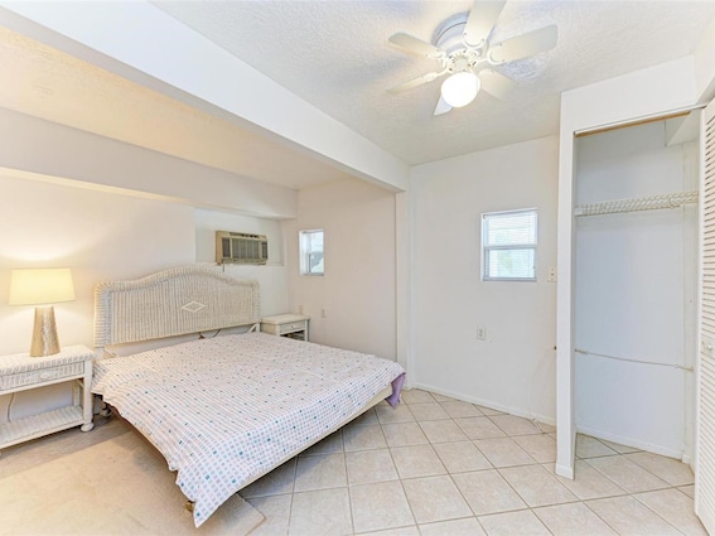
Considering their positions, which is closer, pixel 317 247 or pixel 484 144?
pixel 484 144

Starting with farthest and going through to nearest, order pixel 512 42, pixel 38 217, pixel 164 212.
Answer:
pixel 164 212 > pixel 38 217 > pixel 512 42

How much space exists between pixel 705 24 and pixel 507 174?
4.99ft

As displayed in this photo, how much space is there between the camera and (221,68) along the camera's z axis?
1.66 metres

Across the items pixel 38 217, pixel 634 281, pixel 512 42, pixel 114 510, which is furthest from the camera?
pixel 38 217

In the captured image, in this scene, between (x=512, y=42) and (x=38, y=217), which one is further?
(x=38, y=217)

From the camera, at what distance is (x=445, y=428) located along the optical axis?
266cm

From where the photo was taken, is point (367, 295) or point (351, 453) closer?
point (351, 453)

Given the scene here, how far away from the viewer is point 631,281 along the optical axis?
7.63 feet

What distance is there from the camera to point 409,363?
3534mm

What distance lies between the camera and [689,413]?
212cm

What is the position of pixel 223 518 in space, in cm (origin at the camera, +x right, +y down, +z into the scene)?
(-71, 134, 173)

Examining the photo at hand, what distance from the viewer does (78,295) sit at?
9.69 ft

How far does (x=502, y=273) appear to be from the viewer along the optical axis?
2.96 meters

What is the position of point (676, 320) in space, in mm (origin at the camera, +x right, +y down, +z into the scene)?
(2304, 381, 2171)

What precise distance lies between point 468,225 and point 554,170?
0.85m

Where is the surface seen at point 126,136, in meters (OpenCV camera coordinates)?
(-1.93, -1.11, 2.76)

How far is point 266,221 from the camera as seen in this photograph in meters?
4.68

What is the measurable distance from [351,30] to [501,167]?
6.46ft

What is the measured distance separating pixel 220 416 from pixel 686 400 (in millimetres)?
3151

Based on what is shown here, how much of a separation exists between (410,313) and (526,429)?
1.51 metres

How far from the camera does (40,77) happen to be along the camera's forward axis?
194cm

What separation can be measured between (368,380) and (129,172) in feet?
9.17
